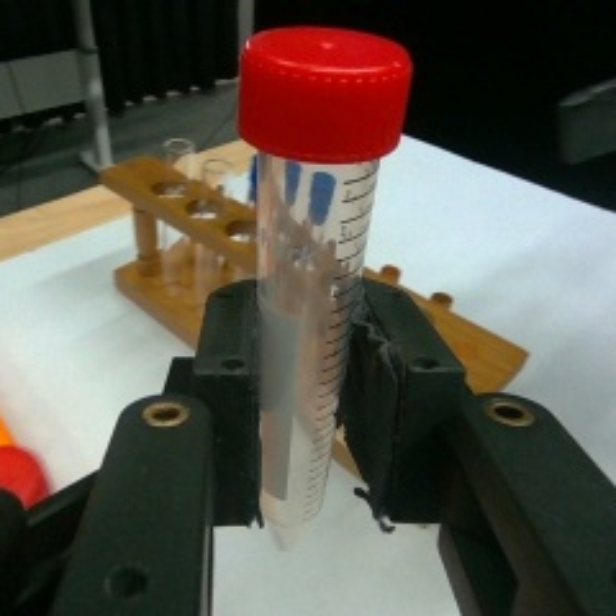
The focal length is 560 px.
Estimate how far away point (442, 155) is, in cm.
55.8
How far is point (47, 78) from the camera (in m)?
1.654
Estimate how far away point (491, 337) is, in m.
0.216
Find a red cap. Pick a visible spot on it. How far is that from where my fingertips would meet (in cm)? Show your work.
Where the fingertips would meet: at (299, 345), depth ≈ 11.4 cm
Red cap: at (324, 75), depth ≈ 5.6 cm
Forward = object depth - fingertip depth = 5.6 - 11.4 = -5.8 cm
Right of the fingertips ≈ -0.2 cm
Down from the fingertips ≈ -3.1 cm
Total distance = √(forward² + right² + down²) = √((-5.8)² + (-0.2)² + (-3.1)²) = 6.6 cm
